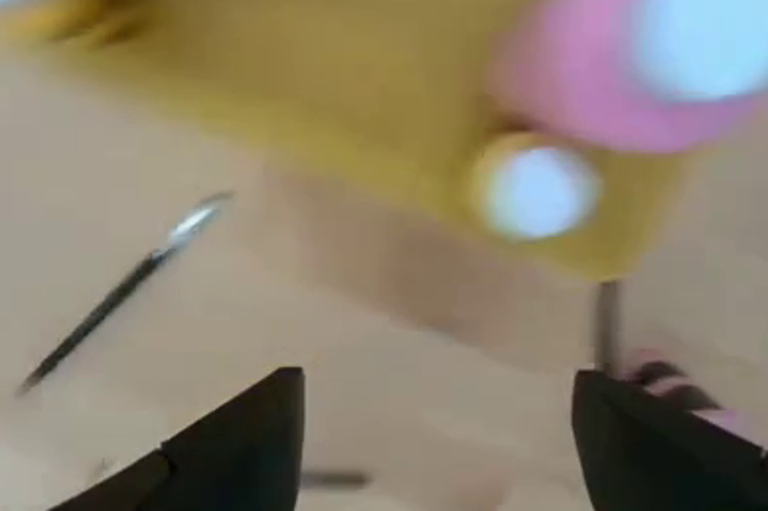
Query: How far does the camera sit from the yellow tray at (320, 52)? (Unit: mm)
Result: 273 mm, roughly.
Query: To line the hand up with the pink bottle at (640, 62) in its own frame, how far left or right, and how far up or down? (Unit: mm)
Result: The gripper should go 44 mm to the right and 53 mm up.
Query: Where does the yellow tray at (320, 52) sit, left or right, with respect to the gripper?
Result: Left for the yellow tray at (320, 52).
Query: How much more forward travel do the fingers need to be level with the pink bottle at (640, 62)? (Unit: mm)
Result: Looks like 51 mm.
